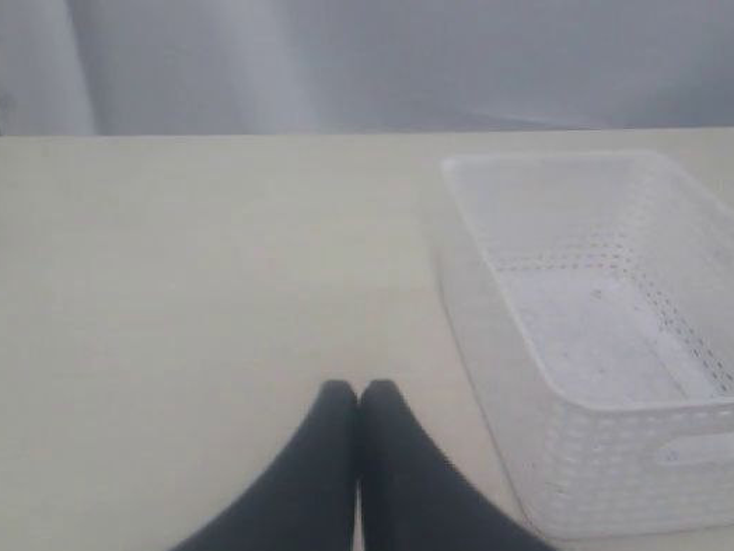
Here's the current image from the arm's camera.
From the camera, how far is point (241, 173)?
around 22.8 inches
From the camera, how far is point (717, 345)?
around 15.2 inches
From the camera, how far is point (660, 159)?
around 16.6 inches
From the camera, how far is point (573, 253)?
around 18.1 inches
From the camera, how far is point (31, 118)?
around 33.2 inches
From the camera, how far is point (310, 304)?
around 17.2 inches
